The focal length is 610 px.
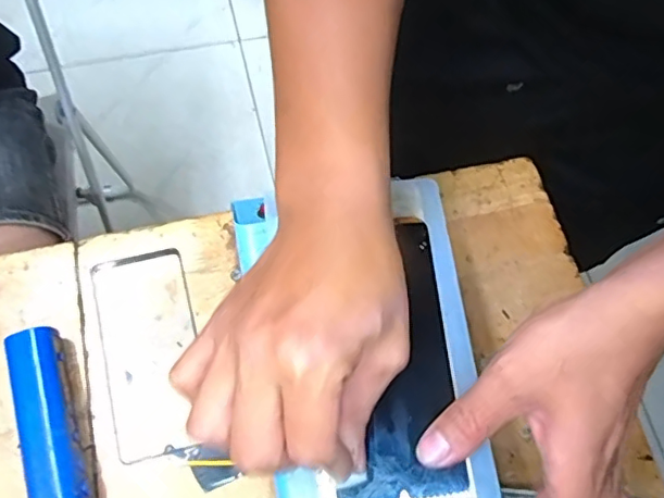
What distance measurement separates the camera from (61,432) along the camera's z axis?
15.82 inches

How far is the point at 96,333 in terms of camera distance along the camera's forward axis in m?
0.457

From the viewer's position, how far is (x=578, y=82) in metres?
0.476

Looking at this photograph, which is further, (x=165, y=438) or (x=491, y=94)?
(x=491, y=94)

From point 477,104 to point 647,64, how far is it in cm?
14.8

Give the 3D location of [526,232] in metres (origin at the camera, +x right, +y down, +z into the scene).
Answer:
(0.165, -0.014, 0.520)

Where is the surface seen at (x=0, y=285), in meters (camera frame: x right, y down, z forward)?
(-0.255, 0.028, 0.460)

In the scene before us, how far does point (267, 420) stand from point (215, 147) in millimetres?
1198

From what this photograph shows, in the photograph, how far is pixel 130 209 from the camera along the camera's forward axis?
1283 millimetres

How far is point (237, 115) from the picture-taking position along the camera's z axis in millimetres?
1430

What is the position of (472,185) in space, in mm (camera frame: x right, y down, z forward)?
(123, -56, 537)

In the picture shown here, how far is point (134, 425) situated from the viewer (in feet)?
1.429

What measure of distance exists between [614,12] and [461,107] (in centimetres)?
15.1

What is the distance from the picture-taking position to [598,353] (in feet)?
0.953

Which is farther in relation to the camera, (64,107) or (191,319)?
(64,107)

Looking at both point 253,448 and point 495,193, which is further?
point 495,193

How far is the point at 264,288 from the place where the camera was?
27.9cm

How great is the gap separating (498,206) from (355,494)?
30.5cm

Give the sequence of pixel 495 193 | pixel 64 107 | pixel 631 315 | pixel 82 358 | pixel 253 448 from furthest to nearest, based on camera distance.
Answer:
pixel 64 107 > pixel 495 193 > pixel 82 358 > pixel 631 315 > pixel 253 448

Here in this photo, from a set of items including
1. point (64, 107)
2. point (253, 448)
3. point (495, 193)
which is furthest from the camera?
point (64, 107)

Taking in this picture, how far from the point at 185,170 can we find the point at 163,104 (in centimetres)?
16.1

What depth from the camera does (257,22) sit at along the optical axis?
1.508 metres

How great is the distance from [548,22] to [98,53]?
1176 mm
